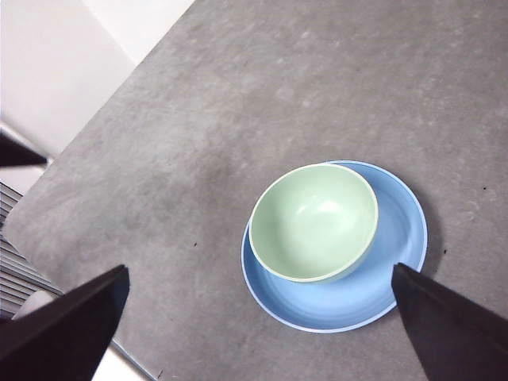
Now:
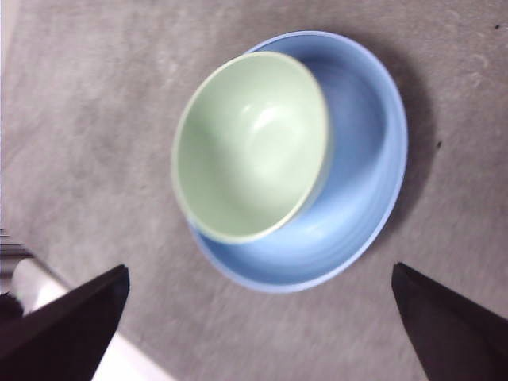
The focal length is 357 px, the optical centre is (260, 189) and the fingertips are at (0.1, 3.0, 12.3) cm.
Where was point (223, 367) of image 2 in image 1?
out of view
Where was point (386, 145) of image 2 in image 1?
[409, 243]
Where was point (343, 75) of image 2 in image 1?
[381, 195]
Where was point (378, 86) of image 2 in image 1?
[406, 204]
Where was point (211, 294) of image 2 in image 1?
[243, 339]
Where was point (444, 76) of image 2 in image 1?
[450, 210]
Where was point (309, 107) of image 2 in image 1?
[360, 209]
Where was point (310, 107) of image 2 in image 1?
[361, 209]
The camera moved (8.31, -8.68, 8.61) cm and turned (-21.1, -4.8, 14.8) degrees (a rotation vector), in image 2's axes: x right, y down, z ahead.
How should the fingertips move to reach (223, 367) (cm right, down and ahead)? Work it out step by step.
In image 1: out of view, so can't triangulate
Depth: about 31.2 cm
Right of the camera = (x - centre x) * depth / focal length = (223 - 260) * 31.2 / 357 = -3.2 cm
Down from the camera = (y - centre y) * depth / focal length = (367 - 189) * 31.2 / 357 = 15.6 cm
From the fingertips = (right, down, depth) - fingertips = (-3.2, 15.6, 31.2) - (0.1, 3.0, 12.3) = (-3.3, 12.6, 18.9) cm
Between the fingers? no
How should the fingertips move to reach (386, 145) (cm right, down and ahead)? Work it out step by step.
In image 1: (409, 243)
Lens distortion: small
Corrected for the turn = (409, 243) rotated by (21.1, 4.8, -14.8) degrees = (443, 63)
Disparity in y = 63 - 145 = -82 px
Pixels from centre = 63 - 189 = -126 px
Depth = (focal length * move down - pixels from centre * move ahead) / disparity = (357 * (-8.68) - (-126) * 8.61) / (-82) = (-3098.76 - (-1084.86)) / (-82) = -2013.9 / (-82) = 24.6 cm
Right of the camera = (x - centre x) * depth / focal length = (386 - 260) * 24.6 / 357 = 8.7 cm
Down from the camera = (y - centre y) * depth / focal length = (145 - 189) * 24.6 / 357 = -3.0 cm
From the fingertips = (right, down, depth) - fingertips = (8.7, -3.0, 24.6) - (0.1, 3.0, 12.3) = (8.6, -6.0, 12.3) cm
Between the fingers? no
